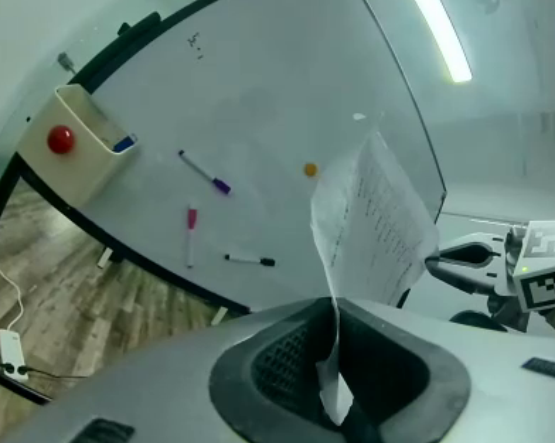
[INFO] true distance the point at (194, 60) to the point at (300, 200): 367 mm.
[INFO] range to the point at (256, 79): 392 mm.
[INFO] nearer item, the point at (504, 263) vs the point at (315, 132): The point at (504, 263).
